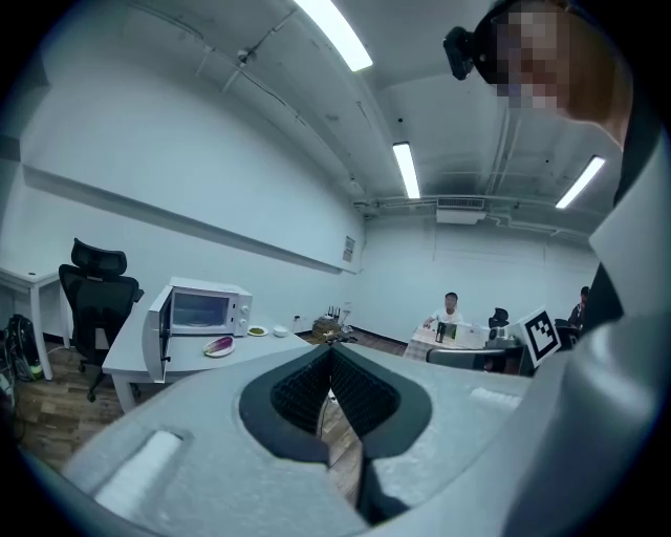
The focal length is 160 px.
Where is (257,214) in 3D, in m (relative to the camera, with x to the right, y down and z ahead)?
(-0.920, -0.639, 1.806)

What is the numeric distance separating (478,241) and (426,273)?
1371 mm

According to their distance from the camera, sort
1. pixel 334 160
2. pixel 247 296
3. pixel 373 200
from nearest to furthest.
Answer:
pixel 247 296, pixel 334 160, pixel 373 200

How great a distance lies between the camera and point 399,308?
3.414 meters

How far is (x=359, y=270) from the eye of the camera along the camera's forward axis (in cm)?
415.6

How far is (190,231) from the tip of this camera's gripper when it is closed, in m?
1.957

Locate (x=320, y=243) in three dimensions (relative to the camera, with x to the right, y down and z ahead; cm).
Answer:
(-21.1, -40.1, 282.5)

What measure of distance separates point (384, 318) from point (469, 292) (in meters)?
1.965

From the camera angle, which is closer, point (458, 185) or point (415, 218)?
point (458, 185)

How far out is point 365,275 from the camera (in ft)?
13.290

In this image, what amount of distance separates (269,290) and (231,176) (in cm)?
156.6

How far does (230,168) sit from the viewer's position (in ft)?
4.681

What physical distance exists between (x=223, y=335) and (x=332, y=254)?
8.463ft

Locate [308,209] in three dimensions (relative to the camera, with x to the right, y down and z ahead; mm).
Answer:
(-379, -931, 2496)

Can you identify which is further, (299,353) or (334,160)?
(334,160)

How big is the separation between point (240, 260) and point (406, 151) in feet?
7.960

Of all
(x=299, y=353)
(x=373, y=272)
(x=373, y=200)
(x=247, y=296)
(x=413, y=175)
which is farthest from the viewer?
(x=373, y=272)

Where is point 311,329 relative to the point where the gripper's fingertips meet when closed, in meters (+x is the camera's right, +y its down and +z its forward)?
(-0.412, 1.233, 2.945)

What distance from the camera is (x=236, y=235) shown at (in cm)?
173.3

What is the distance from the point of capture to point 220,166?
133.8cm

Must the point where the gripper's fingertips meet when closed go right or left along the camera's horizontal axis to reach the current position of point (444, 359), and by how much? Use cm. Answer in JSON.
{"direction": "right", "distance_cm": 13.8}

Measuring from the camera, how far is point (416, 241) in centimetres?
347.2

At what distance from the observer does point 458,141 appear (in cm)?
153.2

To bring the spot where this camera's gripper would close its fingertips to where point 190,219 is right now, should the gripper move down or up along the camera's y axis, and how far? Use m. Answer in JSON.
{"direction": "up", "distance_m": 0.520}

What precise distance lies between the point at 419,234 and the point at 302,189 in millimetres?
2824

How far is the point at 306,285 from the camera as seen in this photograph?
2.810m
